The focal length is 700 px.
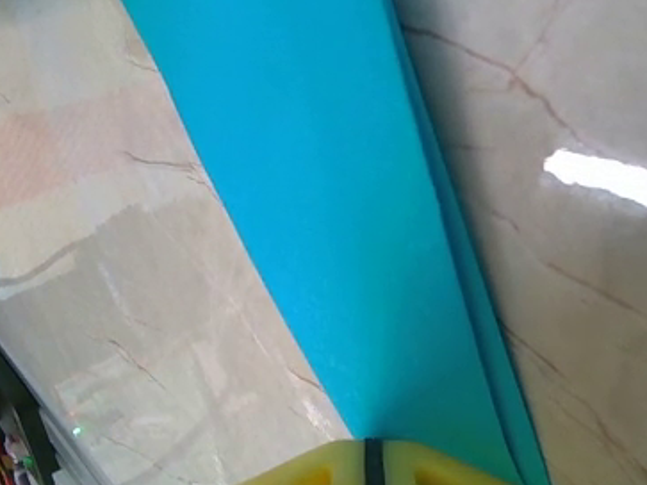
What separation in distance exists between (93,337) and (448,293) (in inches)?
6.20

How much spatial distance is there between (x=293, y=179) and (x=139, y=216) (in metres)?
0.062

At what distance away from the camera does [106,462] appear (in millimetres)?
269

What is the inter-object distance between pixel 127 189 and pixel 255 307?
0.139ft

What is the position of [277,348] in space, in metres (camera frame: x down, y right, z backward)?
(0.017, -0.007, -0.112)

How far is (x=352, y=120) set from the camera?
0.071 meters

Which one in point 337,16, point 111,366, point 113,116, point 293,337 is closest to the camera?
point 337,16

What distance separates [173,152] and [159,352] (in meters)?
0.064

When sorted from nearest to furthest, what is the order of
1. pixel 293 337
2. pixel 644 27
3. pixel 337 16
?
pixel 644 27 → pixel 337 16 → pixel 293 337

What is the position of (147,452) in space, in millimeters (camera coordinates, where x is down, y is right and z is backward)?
(61, -51, -209)

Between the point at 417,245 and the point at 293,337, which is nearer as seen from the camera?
the point at 417,245

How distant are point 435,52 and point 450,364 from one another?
1.30 inches

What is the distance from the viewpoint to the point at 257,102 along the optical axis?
0.274 feet

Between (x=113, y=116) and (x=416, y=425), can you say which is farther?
(x=113, y=116)

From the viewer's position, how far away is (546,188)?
5.8 cm

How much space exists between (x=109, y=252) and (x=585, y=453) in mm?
122

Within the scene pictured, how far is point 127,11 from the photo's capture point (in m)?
0.101

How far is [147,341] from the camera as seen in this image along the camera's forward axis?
166 millimetres

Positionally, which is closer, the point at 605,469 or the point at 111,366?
the point at 605,469

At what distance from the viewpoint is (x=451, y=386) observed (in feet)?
0.250

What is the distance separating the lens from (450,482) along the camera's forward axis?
78 mm

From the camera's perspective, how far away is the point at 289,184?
0.086m

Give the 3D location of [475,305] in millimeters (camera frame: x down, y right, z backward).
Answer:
(6, 15, -69)
